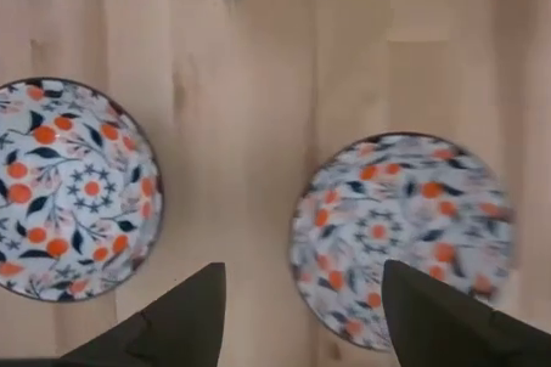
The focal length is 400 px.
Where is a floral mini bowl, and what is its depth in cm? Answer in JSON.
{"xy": [52, 188], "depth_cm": 25.2}
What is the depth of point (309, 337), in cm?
27.3
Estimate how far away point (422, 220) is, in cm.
25.0
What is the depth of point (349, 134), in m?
0.257
